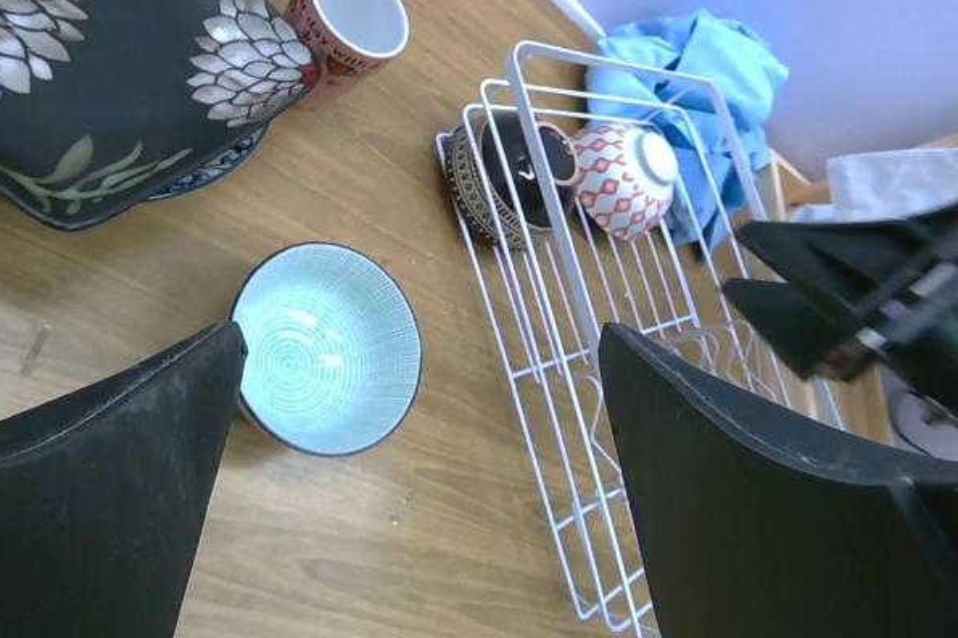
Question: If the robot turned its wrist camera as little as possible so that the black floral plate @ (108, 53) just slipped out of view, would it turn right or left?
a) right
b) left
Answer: a

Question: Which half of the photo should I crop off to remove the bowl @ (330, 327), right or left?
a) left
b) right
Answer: a

